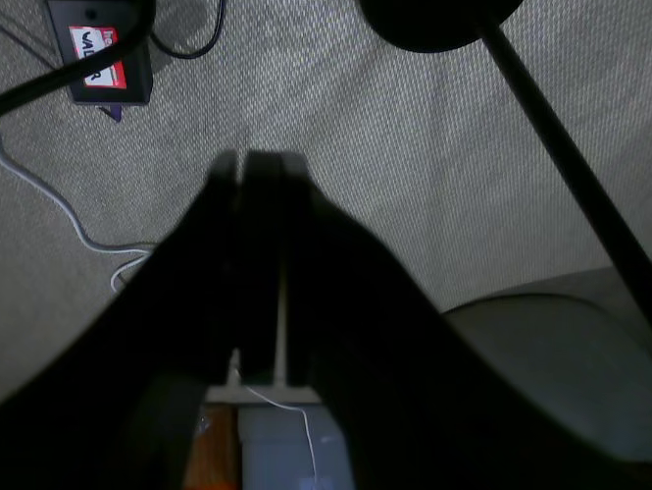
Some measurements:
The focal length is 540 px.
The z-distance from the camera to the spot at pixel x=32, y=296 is 1.02 meters.
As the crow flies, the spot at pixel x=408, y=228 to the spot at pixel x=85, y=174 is 0.57 meters.
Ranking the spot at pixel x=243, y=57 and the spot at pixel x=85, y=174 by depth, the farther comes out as the spot at pixel x=85, y=174.
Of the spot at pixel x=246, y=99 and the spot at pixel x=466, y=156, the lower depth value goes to the spot at pixel x=246, y=99.
